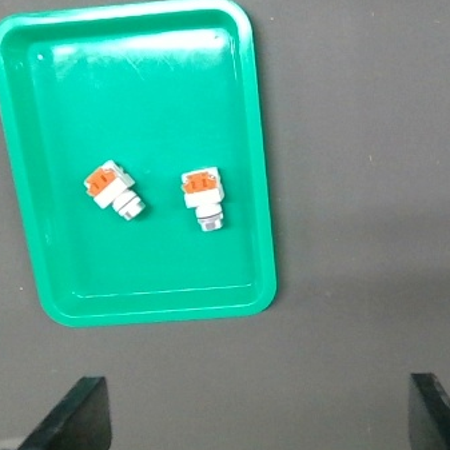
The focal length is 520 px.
Q: How wide does the green tray measure?
A. 43.4 centimetres
B. 71.7 centimetres
C. 26.3 centimetres
A: C.
